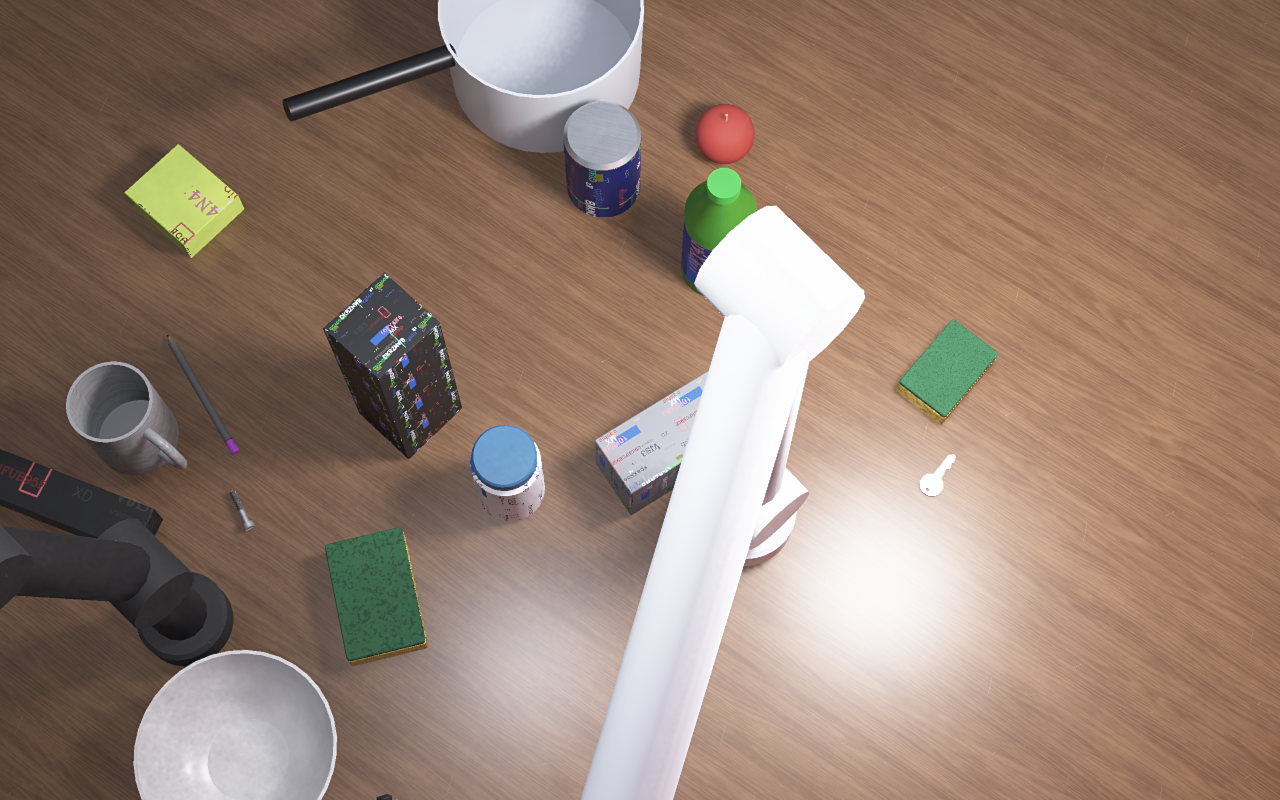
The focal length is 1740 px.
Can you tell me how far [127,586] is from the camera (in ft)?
4.459

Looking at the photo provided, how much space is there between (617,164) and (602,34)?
0.231m

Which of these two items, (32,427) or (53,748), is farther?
(32,427)

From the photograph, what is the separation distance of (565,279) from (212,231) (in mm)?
351

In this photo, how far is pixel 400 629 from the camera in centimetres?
156.0

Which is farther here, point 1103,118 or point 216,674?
point 1103,118

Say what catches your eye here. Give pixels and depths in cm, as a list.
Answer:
- key (935, 478): 163.9 cm
- bowl (236, 733): 155.1 cm

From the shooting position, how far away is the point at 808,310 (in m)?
1.065

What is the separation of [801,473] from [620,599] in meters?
0.210

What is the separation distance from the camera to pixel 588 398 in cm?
166.7

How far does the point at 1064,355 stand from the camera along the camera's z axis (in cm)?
168.6

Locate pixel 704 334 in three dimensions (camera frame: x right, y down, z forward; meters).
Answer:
(0.063, -0.064, 1.691)

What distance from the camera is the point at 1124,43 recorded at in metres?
1.806

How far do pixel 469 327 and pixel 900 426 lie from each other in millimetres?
427

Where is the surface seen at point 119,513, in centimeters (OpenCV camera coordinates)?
(-47.6, 10.4, 158.8)

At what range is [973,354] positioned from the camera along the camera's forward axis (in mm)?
1655

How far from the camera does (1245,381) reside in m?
1.678

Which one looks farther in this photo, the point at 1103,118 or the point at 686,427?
the point at 1103,118
